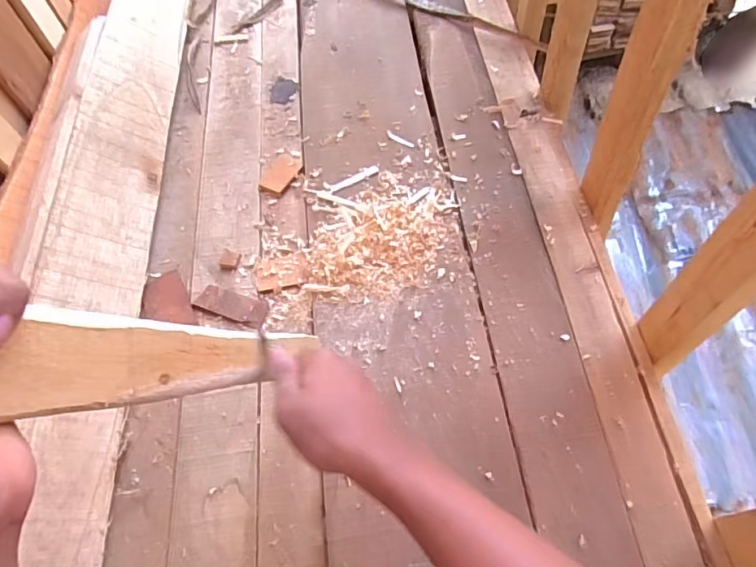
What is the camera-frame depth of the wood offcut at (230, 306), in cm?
63.2
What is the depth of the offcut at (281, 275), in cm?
65.4
